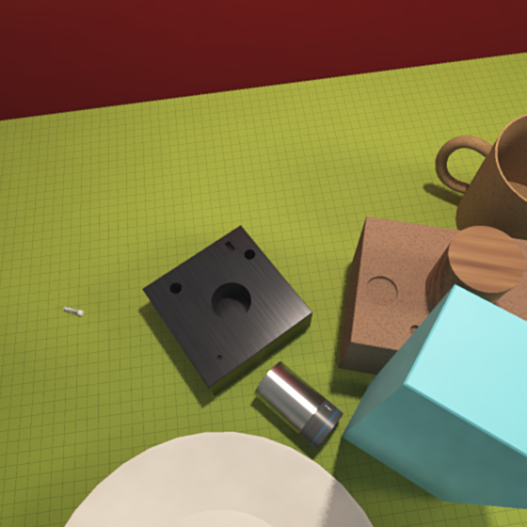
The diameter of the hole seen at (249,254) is 0.9 centimetres.
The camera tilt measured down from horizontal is 65°.
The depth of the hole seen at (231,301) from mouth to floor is 2.6 centimetres.
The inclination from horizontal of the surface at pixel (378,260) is 0°.
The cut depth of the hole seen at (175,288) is 1.6 centimetres.
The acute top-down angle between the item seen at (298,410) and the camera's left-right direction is 41°.
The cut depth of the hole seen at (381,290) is 0.3 centimetres.
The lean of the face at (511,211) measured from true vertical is 0°.
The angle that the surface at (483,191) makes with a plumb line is 0°.
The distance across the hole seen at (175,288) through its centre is 1.0 centimetres.
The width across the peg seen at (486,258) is 4.4 centimetres.
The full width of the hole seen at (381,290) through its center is 2.2 centimetres.
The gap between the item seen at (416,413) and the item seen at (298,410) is 0.7 centimetres.
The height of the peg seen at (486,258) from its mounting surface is 5.2 centimetres.
